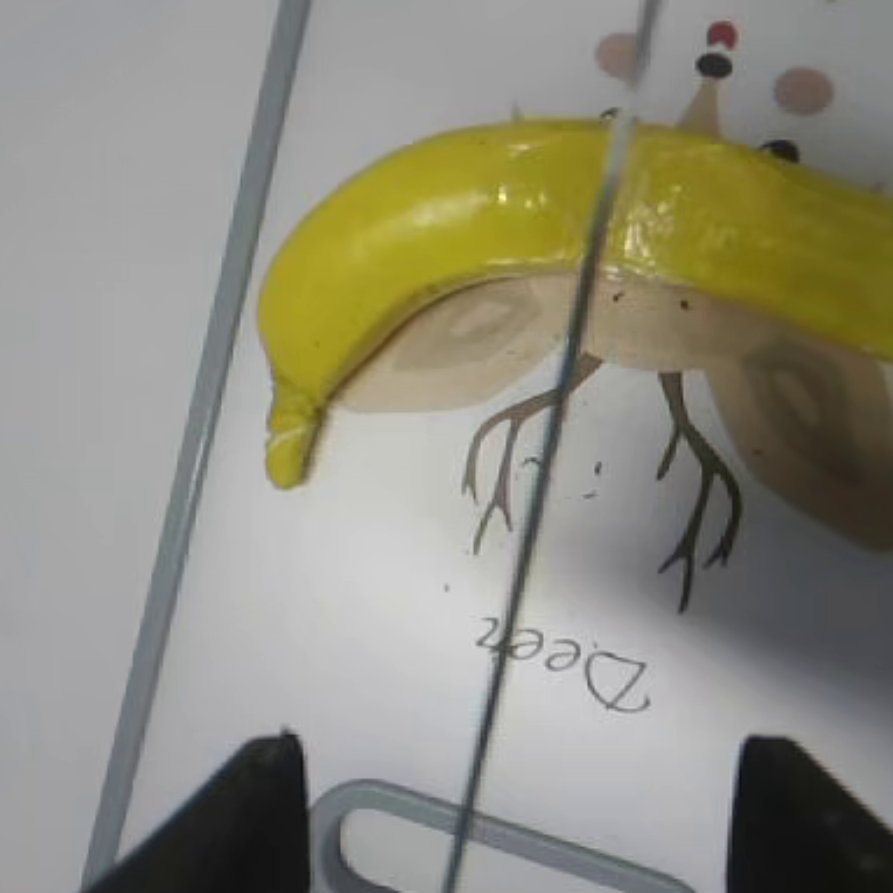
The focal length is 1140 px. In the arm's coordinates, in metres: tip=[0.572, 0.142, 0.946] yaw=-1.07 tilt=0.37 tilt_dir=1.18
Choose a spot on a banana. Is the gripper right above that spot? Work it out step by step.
Banana: pixel (716, 218)
Where the gripper would land: (663, 607)
Offset right in the picture: about 0.013 m
Offset up in the picture: about 0.088 m
Picture right, in the arm's axes = (cos(yaw), sin(yaw)) = (cos(-1.07), sin(-1.07)) = (0.480, -0.877)
Picture up, in the arm's axes = (-sin(yaw), cos(yaw)) = (0.877, 0.480)
Move = offset right * picture right + offset up * picture up = 0.013 * (0.480, -0.877) + 0.088 * (0.877, 0.480) = (0.083, 0.031) m
Target = tip + move = (0.572, 0.142) + (0.083, 0.031) = (0.655, 0.173) m
Length of the move = sqrt(0.083^2 + 0.031^2) = 0.089 m
Lined up (within 0.02 m)? 0.089 >= 0.02, so no
